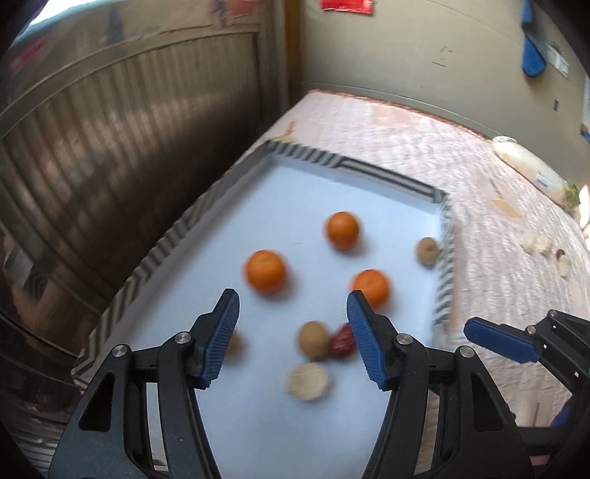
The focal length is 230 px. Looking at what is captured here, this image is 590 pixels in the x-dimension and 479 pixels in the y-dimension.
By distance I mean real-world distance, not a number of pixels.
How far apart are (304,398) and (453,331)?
133 mm

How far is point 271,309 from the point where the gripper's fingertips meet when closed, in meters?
0.042

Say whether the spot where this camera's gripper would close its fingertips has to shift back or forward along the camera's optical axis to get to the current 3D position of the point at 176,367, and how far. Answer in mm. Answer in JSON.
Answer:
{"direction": "back", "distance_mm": 73}

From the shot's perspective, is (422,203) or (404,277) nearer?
(404,277)

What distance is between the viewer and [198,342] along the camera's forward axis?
73mm

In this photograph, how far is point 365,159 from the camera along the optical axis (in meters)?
0.295

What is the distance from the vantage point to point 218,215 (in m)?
0.222

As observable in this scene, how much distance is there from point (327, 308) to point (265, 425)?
0.322 ft

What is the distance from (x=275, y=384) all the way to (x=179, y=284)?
0.377ft

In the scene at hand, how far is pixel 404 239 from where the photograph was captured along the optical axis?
204mm

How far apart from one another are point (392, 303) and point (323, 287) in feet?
0.192

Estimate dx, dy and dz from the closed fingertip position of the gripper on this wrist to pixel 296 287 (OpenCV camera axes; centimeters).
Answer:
(0.4, 0.2, 4.7)

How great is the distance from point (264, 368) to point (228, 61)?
515 mm

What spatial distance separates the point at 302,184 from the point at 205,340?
0.695ft

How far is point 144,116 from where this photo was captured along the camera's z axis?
0.225 metres

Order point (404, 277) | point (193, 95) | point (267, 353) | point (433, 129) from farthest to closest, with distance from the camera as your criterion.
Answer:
point (433, 129)
point (193, 95)
point (404, 277)
point (267, 353)

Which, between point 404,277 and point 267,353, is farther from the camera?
point 404,277

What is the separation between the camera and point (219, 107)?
0.381 m

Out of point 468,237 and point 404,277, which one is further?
point 468,237

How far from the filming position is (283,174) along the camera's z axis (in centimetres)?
26.6

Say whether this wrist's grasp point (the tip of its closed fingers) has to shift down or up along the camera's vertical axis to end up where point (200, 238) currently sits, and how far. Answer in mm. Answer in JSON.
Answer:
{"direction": "up", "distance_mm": 37}

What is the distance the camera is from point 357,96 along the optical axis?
49.9cm

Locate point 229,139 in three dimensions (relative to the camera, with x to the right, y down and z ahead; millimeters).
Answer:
(-138, -223, 453)

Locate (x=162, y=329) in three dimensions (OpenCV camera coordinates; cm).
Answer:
(-10.5, 7.2, 15.3)

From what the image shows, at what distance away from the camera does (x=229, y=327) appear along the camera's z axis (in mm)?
98

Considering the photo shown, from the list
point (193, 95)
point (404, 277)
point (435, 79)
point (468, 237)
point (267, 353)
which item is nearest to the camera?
point (267, 353)

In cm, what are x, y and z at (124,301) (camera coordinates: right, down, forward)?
(-13.2, 4.8, 13.9)
